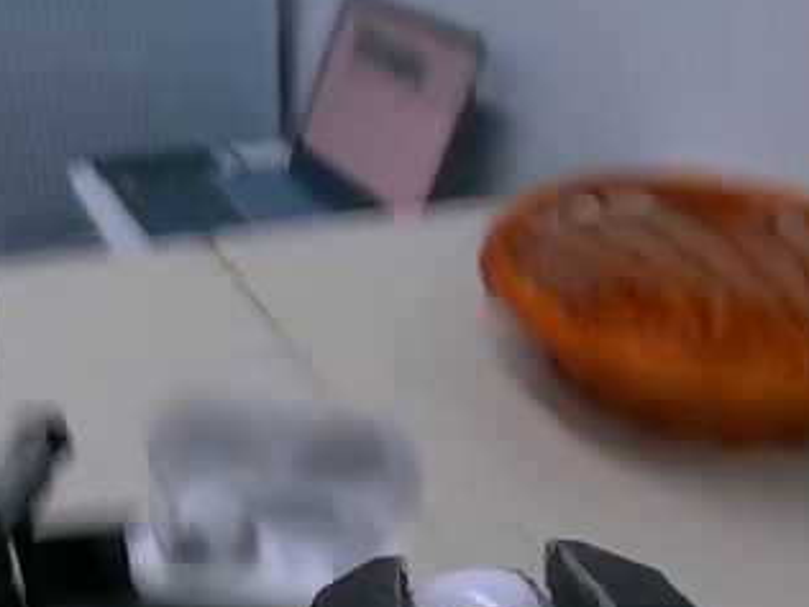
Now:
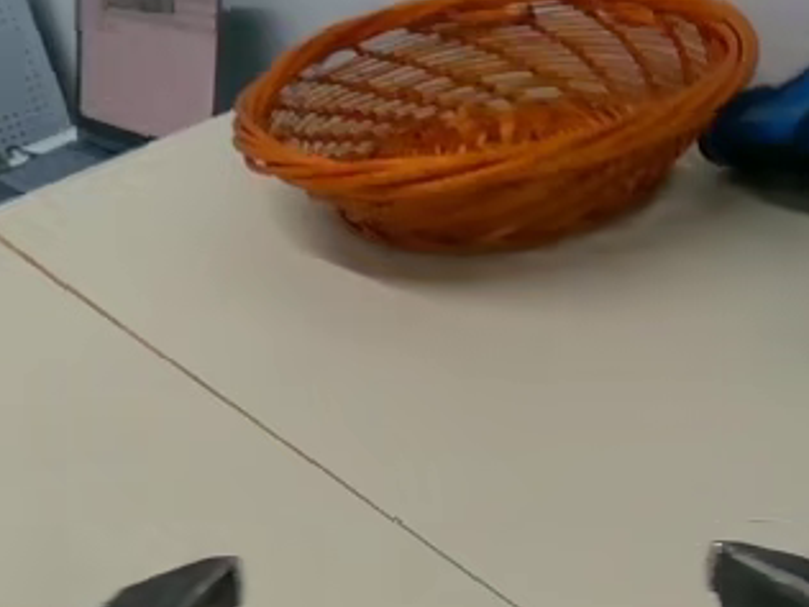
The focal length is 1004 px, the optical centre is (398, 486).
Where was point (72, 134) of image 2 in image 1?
[285, 155]
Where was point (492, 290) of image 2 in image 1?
[674, 478]
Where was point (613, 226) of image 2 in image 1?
[798, 451]
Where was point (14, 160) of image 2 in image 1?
[225, 162]
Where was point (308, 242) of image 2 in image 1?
[507, 364]
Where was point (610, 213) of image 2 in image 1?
[799, 438]
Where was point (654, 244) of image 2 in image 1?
out of view
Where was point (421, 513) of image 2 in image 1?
out of view
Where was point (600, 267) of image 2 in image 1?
[778, 489]
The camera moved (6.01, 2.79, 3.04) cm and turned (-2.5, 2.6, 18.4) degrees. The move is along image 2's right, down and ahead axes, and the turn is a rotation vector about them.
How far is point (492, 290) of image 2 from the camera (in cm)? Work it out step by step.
Match in image 1: (674, 478)
Lens distortion: small
Without the rotation = (674, 478) rotated by (2.5, -2.6, -18.4) degrees = (604, 356)
Parallax in x = 604 - 492 = 112 px
Pixels from centre = 604 - 398 = 206 px
Depth = (focal length × move right - pixels from centre × move ahead) / parallax = (1004 × 6.01 - 206 × 3.04) / 112 = (6034.04 - 626.24) / 112 = 5407.8 / 112 = 48.3 cm
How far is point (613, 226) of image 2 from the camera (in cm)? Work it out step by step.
Match in image 1: (798, 451)
Lens distortion: small
Without the rotation = (798, 451) rotated by (2.5, -2.6, -18.4) degrees = (711, 293)
Parallax in x = 711 - 613 = 98 px
Pixels from centre = 711 - 398 = 313 px
Depth = (focal length × move right - pixels from centre × move ahead) / parallax = (1004 × 6.01 - 313 × 3.04) / 98 = (6034.04 - 951.52) / 98 = 5082.52 / 98 = 51.9 cm
